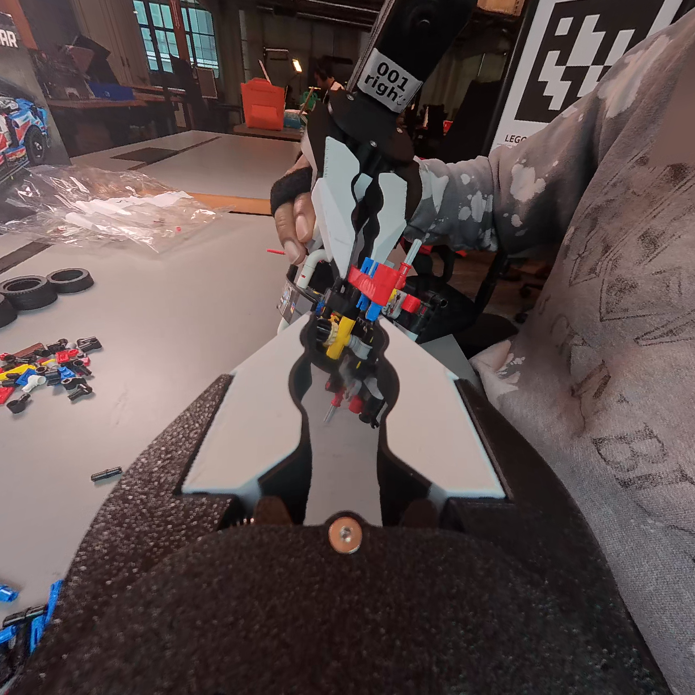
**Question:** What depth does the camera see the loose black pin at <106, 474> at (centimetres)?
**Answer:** 19.8 cm

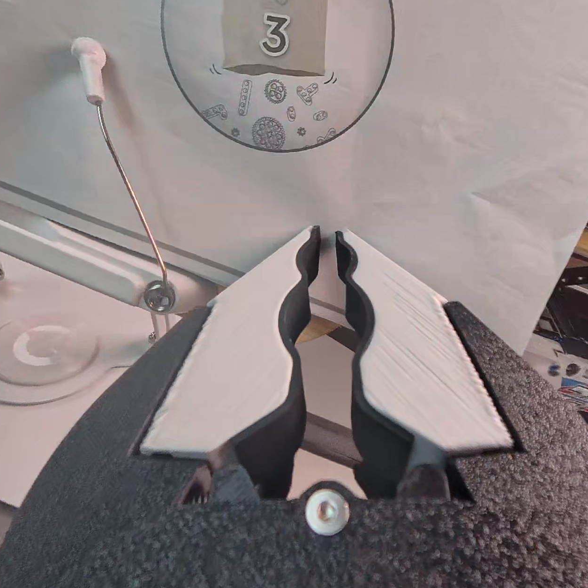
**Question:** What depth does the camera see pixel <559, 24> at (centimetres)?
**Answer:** 11.6 cm

